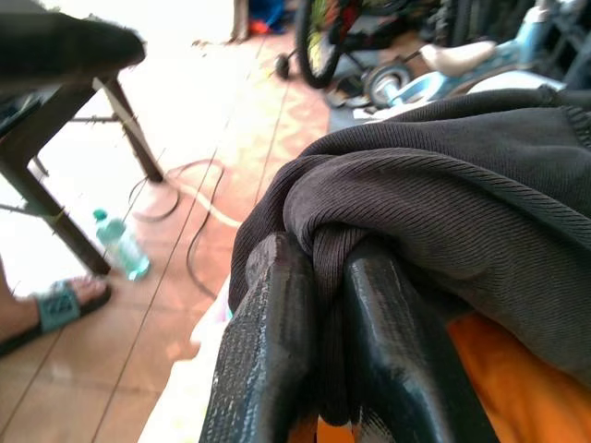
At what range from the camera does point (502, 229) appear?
0.280 ft

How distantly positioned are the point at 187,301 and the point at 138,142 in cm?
49.4

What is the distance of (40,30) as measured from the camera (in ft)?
0.381

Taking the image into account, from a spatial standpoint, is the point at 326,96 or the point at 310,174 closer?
the point at 310,174

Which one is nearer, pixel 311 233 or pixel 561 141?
pixel 311 233

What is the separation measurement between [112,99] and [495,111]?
103.2 cm

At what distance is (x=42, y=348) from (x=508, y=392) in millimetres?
1042

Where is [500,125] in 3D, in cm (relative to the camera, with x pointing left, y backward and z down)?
(-6.7, -12.1, -3.0)

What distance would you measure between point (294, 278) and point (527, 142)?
9.5 centimetres

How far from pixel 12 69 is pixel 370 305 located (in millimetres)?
129

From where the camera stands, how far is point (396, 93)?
4.053 feet

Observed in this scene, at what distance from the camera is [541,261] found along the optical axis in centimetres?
8.9

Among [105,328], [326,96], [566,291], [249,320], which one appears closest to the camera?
[249,320]

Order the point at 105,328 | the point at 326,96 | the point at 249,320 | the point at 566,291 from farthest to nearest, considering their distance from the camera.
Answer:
the point at 326,96 > the point at 105,328 > the point at 566,291 > the point at 249,320

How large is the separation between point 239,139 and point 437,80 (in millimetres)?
657

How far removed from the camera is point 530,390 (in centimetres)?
12.3

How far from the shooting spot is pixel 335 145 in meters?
0.116

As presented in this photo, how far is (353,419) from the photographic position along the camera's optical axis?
0.068 meters

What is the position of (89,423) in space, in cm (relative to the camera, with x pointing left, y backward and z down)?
(43.2, -77.5, 43.2)

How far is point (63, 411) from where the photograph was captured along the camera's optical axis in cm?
80.0

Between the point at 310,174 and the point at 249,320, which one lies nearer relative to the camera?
the point at 249,320

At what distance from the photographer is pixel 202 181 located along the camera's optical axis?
116.2cm

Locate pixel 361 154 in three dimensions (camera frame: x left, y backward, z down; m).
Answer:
(-0.016, -0.091, -0.015)
